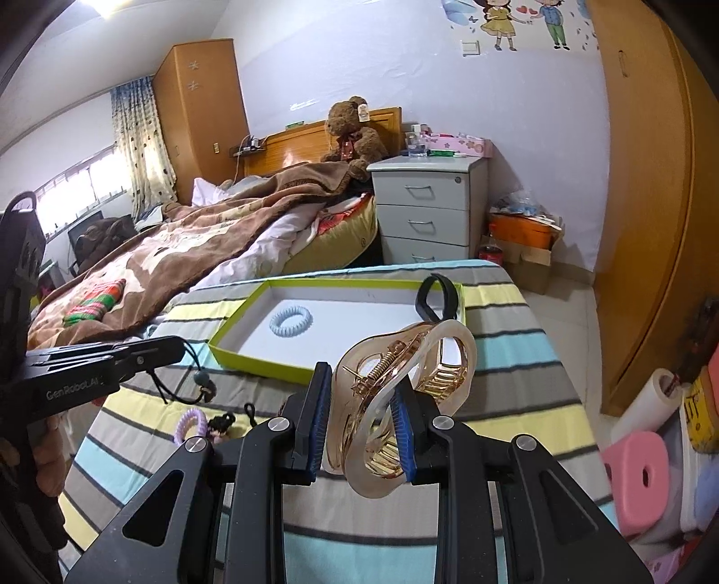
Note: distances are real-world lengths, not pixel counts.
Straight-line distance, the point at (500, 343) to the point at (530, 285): 104.0 cm.
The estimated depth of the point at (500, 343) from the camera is 26.9 cm.
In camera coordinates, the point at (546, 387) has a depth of 21.0 cm.
